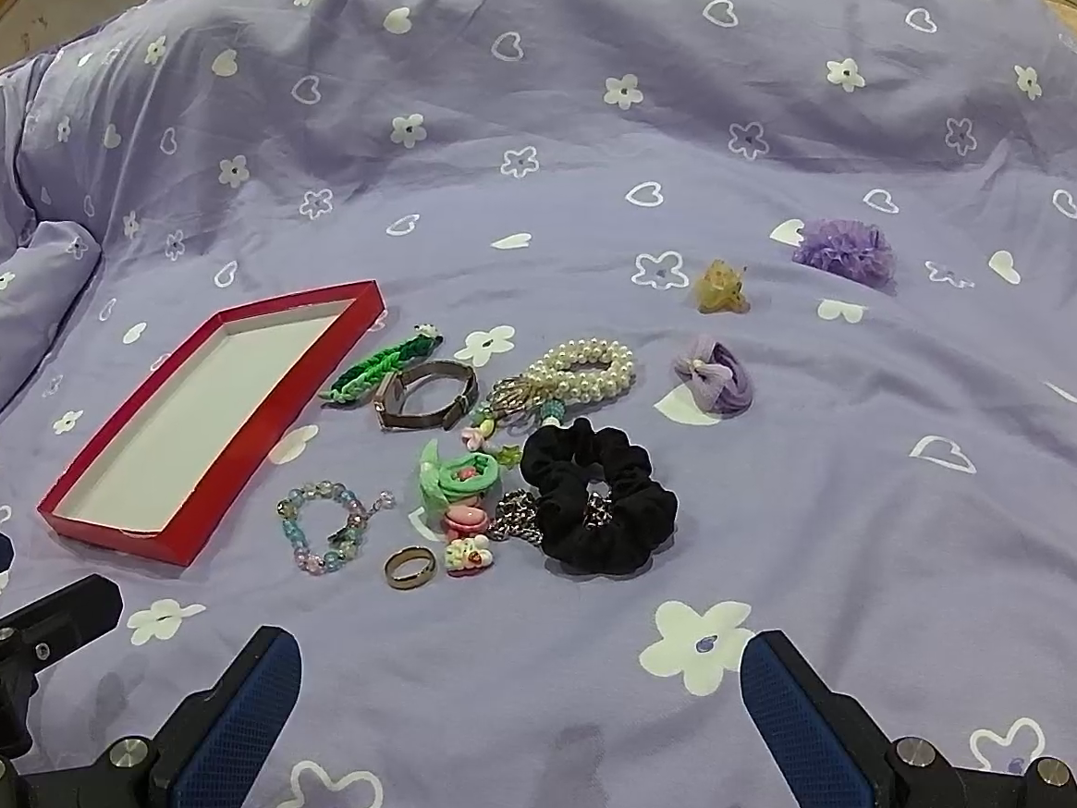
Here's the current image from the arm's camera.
**Question:** If you swept your gaze across the photo from one side edge to the other, which edge, left or right, should you start from to reach the purple bow as late as possible?
**Answer:** left

**Question:** Were the photo reflected across its vertical midline, where would the purple bow end up, right or left?
**Answer:** left

